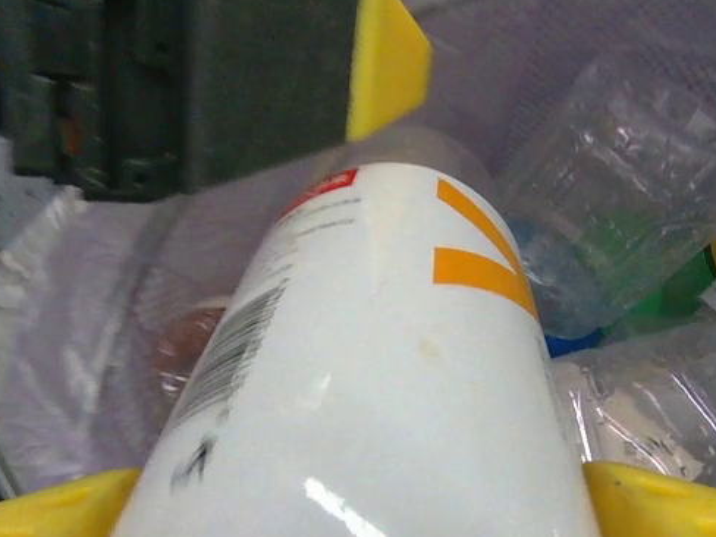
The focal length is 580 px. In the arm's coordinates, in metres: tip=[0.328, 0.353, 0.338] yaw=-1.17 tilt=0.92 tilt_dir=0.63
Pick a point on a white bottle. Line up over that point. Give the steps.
White bottle: pixel (371, 366)
Spot straight below the gripper: (364, 493)
Offset right in the picture ≈ 0.008 m
Offset up in the picture ≈ 0.014 m
Picture right, in the arm's axes = (cos(yaw), sin(yaw)) = (cos(-1.17), sin(-1.17)) = (0.390, -0.921)
Picture up, in the arm's axes = (-sin(yaw), cos(yaw)) = (0.921, 0.390)
Move = offset right × picture right + offset up × picture up = 0.008 × (0.390, -0.921) + 0.014 × (0.921, 0.390) = (0.016, -0.002) m
Goal = tip + move = (0.328, 0.353) + (0.016, -0.002) = (0.344, 0.351) m
Length of the move = √(0.016² + (-0.002)²) = 0.016 m
Lined up before the move (within 0.02 m)? 0.016 < 0.02, so yes
